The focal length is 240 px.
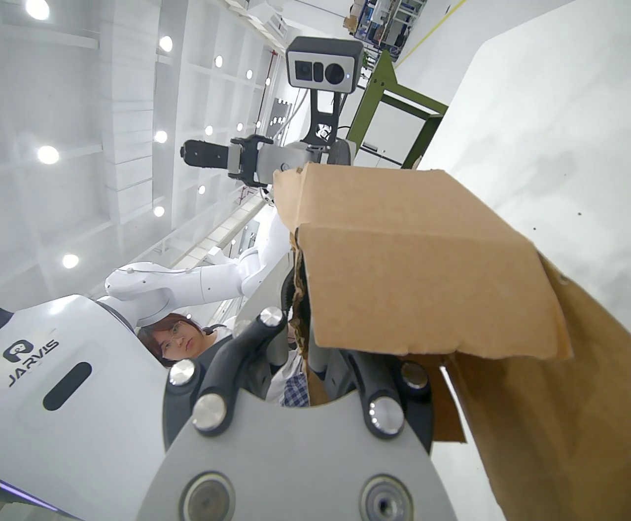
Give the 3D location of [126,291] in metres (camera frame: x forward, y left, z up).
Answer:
(0.465, 0.373, -0.090)

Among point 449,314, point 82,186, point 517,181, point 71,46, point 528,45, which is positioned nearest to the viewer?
point 449,314

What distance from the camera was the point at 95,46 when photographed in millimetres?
2627

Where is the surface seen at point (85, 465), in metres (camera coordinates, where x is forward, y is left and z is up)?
(0.257, 0.286, -0.280)

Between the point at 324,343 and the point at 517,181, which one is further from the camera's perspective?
the point at 517,181

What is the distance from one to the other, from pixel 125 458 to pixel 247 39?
659.6cm

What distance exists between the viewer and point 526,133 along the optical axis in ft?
0.816

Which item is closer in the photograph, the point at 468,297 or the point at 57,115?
the point at 468,297

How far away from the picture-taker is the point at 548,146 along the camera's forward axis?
215 millimetres

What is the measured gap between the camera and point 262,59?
18.048 ft

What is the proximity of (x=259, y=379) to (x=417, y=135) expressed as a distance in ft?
3.997

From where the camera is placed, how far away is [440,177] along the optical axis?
11.9 cm

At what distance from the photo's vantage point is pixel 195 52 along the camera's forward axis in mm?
3874

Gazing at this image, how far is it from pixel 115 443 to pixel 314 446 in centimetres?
42.1

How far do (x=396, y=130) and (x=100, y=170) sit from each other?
4277 millimetres

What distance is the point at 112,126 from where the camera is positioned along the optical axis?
3.154 m

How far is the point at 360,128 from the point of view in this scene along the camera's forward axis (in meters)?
0.789

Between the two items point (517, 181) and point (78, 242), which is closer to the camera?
point (517, 181)

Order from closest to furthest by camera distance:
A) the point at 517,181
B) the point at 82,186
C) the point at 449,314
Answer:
the point at 449,314, the point at 517,181, the point at 82,186

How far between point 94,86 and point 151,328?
401.7 cm

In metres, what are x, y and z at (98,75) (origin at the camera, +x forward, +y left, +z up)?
(2.877, 2.829, 2.301)

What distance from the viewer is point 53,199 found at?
9.485ft

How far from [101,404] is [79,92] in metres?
4.244
